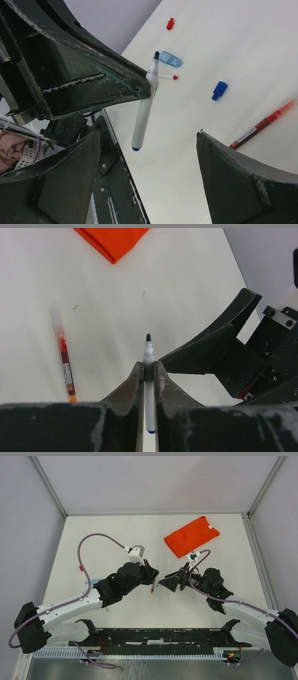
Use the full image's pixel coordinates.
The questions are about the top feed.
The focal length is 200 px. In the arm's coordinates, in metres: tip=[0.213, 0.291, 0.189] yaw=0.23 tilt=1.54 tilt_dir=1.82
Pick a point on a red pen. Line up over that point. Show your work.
Red pen: at (270, 117)
Where the gripper would land: (243, 187)
Offset right in the image: about 0.061 m
Offset up in the image: about 0.075 m
Image right, in the arm's axes = (cos(yaw), sin(yaw)) = (cos(0.23), sin(0.23)) = (0.974, 0.228)
Image up, in the arm's axes = (-sin(yaw), cos(yaw)) = (-0.228, 0.974)
Move = offset right * image right + offset up * image up = 0.061 * (0.974, 0.228) + 0.075 * (-0.228, 0.974) = (0.042, 0.087) m
Goal = tip + move = (0.213, 0.291) + (0.042, 0.087) = (0.255, 0.378) m
Distance to move = sqrt(0.042^2 + 0.087^2) = 0.097 m
Lined up before the move (within 0.02 m)? 0.097 >= 0.02, so no
